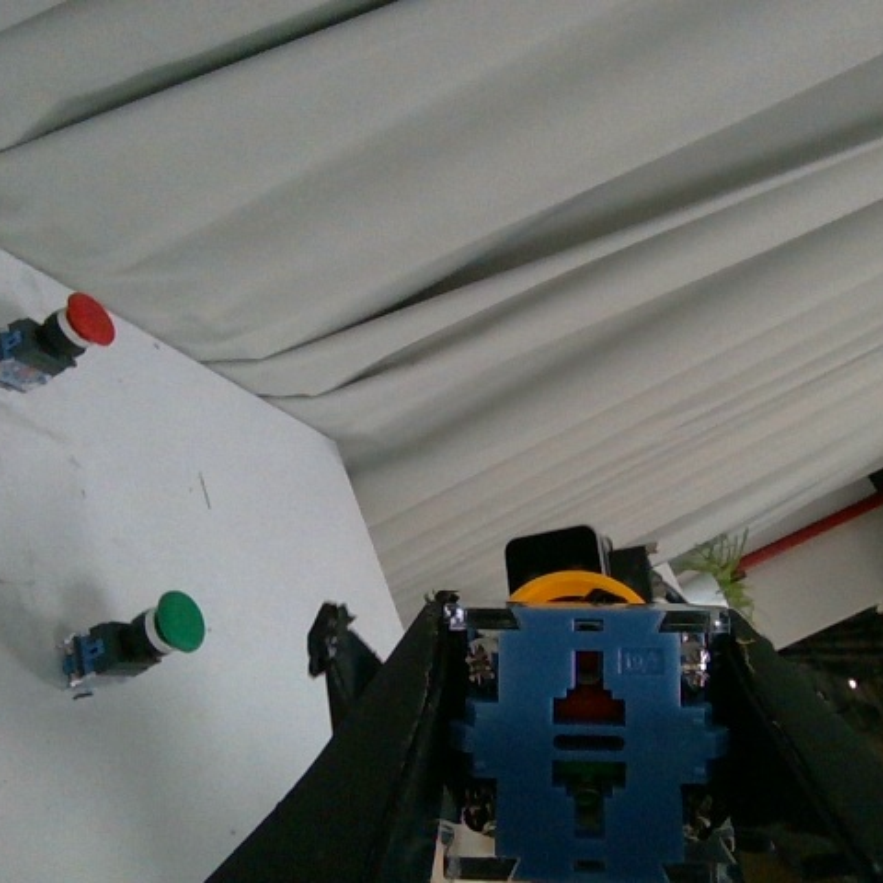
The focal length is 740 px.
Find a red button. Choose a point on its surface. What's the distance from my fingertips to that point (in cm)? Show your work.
Where the fingertips would meet: at (570, 606), depth ≈ 10.2 cm
Red button: at (48, 341), depth ≈ 47.3 cm
Ahead = object depth − fingertip depth = 47.3 − 10.2 = 37.1 cm
Right of the fingertips ≈ -30.7 cm
Down from the fingertips ≈ -9.4 cm
Total distance = √(ahead² + right² + down²) = √(37.1² + (-30.7)² + (-9.4)²) = 49.1 cm
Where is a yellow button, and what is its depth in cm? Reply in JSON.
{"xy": [584, 736], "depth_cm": 8.4}
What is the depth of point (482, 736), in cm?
8.2
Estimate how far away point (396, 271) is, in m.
0.714
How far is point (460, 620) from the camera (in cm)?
8.9
